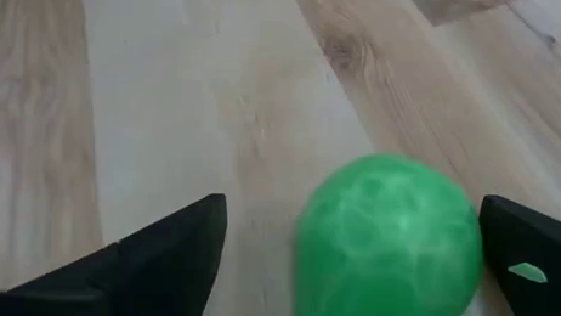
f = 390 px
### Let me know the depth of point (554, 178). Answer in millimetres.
~109mm

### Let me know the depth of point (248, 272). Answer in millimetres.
~112mm

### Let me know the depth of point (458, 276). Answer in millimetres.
~88mm

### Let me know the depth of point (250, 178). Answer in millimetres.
~126mm

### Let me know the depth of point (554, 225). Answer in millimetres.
~80mm

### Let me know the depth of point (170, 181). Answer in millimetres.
~131mm

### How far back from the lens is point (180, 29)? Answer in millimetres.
~165mm

